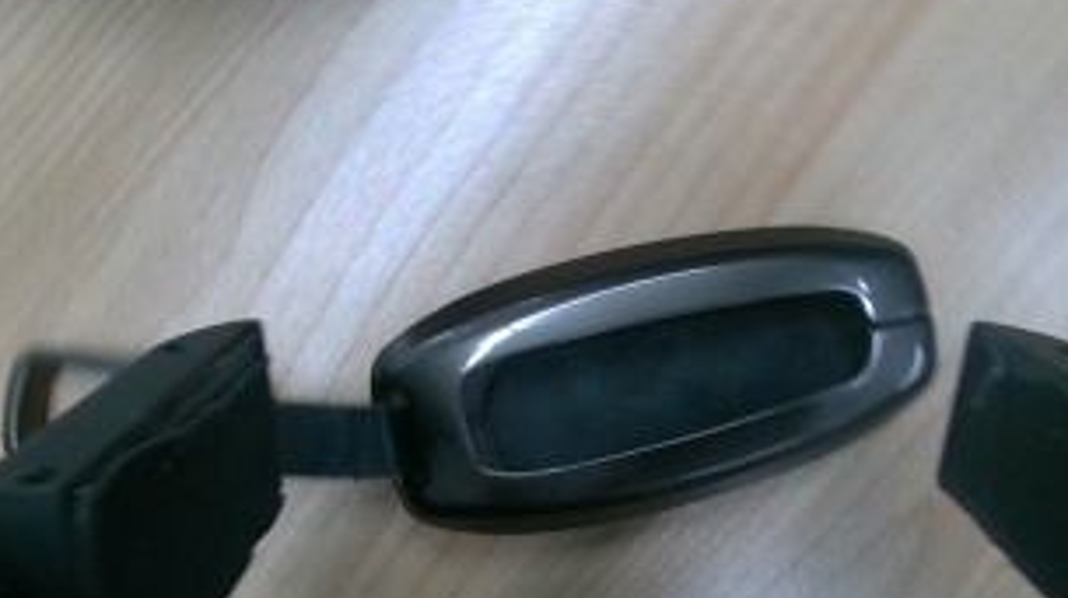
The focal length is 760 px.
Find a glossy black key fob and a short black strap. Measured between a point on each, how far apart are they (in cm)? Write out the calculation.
Glossy black key fob: pixel (660, 368), depth: about 12.1 cm
Short black strap: pixel (334, 438), depth: about 11.7 cm
Gap across the image: about 5.2 cm
Depth gap = 12.1 - 11.7 = 0.4 cm
Straight-line distance = sqrt(gap across the image^2 + depth gap^2) = sqrt(5.2^2 + 0.4^2) = 5.2 cm
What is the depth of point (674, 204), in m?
0.135
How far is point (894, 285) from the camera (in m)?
0.122
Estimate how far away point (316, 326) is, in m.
0.133
